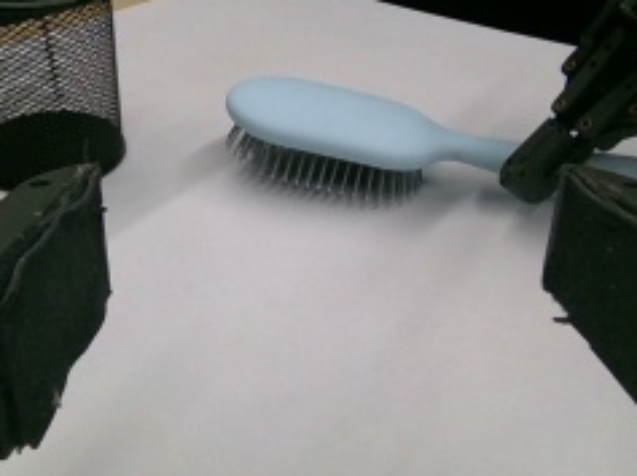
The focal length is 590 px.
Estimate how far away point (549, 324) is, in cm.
25.0
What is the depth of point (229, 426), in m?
0.199
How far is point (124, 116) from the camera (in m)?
0.378
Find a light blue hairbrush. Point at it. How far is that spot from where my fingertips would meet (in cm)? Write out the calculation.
Where the fingertips would meet: at (341, 206), depth ≈ 11.2 cm
Light blue hairbrush: at (326, 138), depth ≈ 29.6 cm
Forward = object depth − fingertip depth = 29.6 − 11.2 = 18.4 cm
Right of the fingertips ≈ 0.9 cm
Down from the fingertips ≈ -3.1 cm
Distance = √(forward² + right² + down²) = √(18.4² + 0.9² + (-3.1)²) = 18.7 cm
